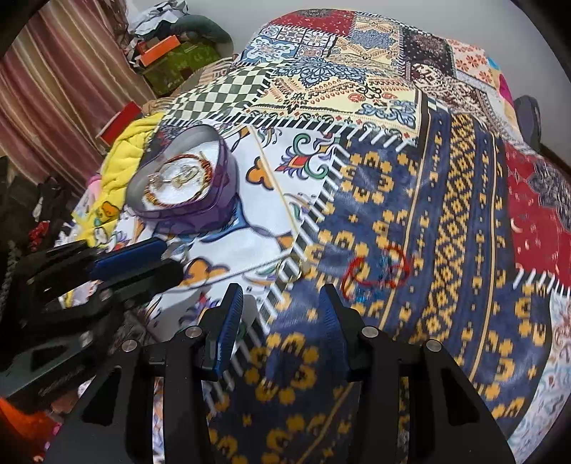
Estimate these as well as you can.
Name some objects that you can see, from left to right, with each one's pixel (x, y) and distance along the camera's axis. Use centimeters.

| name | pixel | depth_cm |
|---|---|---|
| red box | [117, 124] | 82.0 |
| yellow cloth | [122, 162] | 39.1 |
| green box | [164, 75] | 110.0 |
| beaded bracelet | [206, 165] | 16.3 |
| purple heart-shaped tin | [211, 212] | 14.3 |
| gold ring | [293, 278] | 13.3 |
| red string bracelet | [356, 265] | 12.7 |

